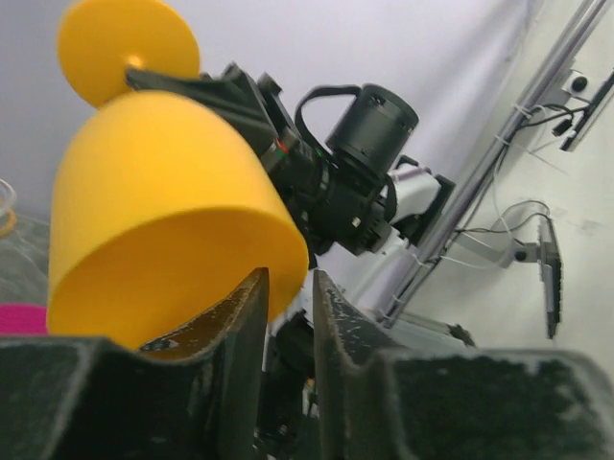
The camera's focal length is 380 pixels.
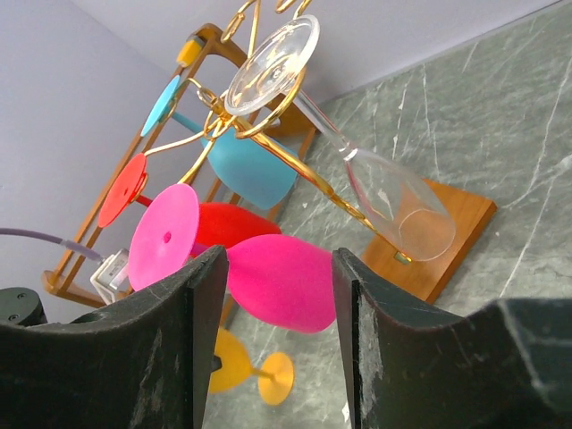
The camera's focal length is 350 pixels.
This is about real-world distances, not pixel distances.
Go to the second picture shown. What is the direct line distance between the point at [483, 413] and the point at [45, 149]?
My estimate is 84.3 cm.
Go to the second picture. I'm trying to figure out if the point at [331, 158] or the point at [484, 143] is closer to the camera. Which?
The point at [484, 143] is the nearer one.
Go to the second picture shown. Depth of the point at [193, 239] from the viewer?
Maybe 20.3 cm.
